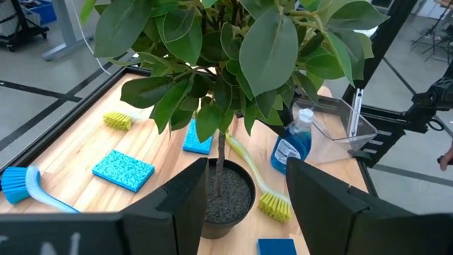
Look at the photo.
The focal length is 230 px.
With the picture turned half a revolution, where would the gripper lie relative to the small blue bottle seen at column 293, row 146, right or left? Right.
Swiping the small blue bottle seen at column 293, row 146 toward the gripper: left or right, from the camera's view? Left.
